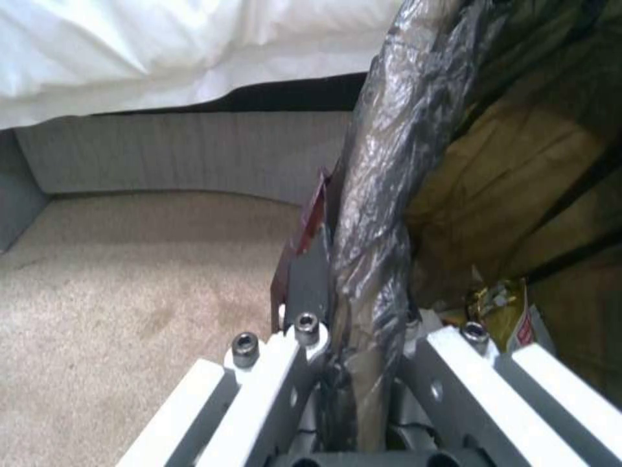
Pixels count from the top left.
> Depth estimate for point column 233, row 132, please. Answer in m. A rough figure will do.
0.59 m
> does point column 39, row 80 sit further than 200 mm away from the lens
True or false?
true
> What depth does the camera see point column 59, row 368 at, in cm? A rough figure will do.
45 cm
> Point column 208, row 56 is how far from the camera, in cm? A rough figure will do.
37 cm
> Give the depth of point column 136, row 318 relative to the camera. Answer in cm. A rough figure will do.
50 cm
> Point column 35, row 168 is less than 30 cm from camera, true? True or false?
false
